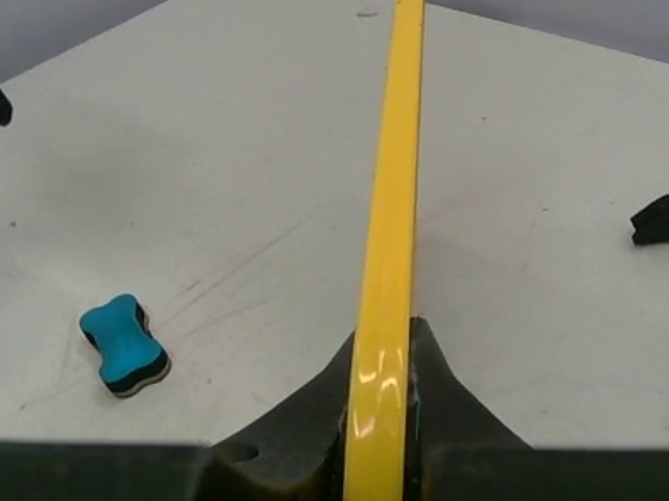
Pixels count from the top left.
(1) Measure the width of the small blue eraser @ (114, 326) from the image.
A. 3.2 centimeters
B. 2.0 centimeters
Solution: A.
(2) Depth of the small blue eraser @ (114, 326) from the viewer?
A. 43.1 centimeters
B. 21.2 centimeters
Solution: A.
